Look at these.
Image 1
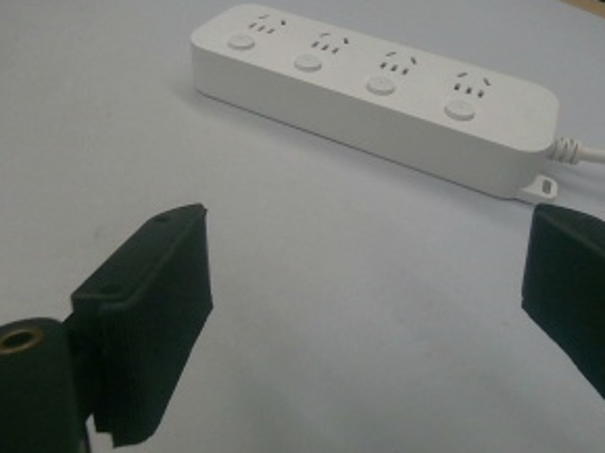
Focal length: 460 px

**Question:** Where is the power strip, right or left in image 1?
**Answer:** Right.

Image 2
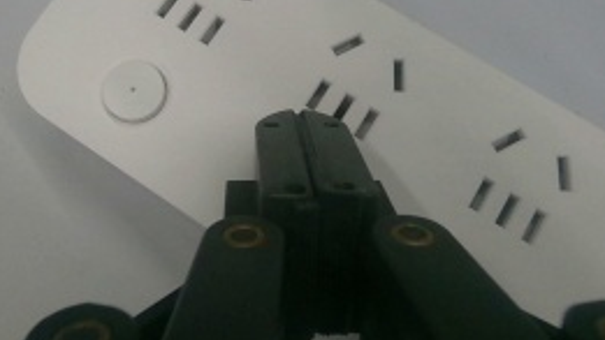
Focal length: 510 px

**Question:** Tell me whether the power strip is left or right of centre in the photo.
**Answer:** Left.

